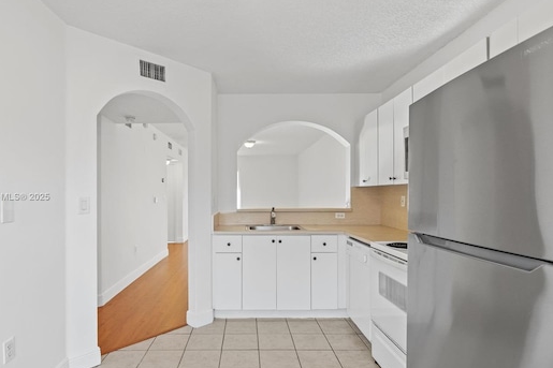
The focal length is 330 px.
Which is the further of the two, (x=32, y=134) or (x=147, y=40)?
(x=147, y=40)

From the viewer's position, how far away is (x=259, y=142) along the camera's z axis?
340 inches

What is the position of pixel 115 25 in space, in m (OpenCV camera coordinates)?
(-1.15, -1.13, 2.32)

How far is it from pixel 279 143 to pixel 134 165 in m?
4.79

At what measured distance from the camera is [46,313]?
78.2 inches

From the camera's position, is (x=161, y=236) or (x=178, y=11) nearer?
(x=178, y=11)

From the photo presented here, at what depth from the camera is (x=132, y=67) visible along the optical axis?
2.66 metres

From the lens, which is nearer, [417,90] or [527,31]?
[527,31]

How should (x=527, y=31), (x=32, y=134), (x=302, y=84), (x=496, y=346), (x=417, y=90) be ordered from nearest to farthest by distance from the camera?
1. (x=496, y=346)
2. (x=527, y=31)
3. (x=32, y=134)
4. (x=417, y=90)
5. (x=302, y=84)

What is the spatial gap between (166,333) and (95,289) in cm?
91

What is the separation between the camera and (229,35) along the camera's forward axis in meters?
2.56

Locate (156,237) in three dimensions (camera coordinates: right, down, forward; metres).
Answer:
(-2.20, 0.98, 5.83)

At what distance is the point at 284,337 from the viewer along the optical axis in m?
2.93

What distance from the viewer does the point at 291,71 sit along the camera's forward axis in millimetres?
3306

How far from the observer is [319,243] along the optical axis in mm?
3383

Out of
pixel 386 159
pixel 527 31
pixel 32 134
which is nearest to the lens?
pixel 527 31

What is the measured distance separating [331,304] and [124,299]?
245 cm

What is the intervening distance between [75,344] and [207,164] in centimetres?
184

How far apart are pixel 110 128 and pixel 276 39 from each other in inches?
97.4

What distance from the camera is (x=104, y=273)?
12.2 ft

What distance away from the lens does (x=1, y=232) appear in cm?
162

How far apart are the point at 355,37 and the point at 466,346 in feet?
7.61

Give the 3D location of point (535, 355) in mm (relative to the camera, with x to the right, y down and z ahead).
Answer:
(593, 397, 783)
